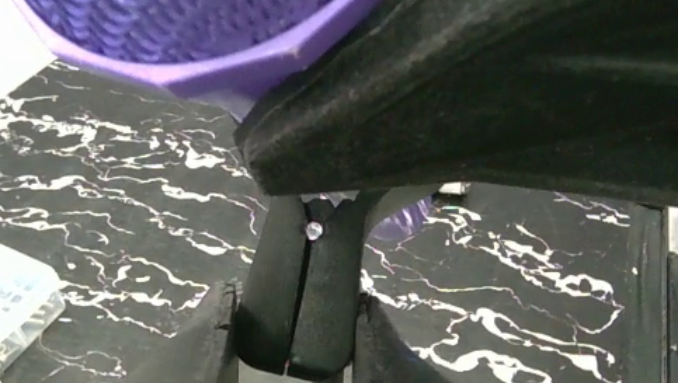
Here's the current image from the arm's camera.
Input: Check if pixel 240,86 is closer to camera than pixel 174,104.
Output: Yes
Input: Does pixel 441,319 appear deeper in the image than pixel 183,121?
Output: No
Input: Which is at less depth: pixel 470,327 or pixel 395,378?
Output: Pixel 395,378
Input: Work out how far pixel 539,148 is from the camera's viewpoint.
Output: 7.6 cm
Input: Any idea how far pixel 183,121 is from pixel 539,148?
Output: 64.2 cm
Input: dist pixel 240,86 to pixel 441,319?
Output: 43.0 cm
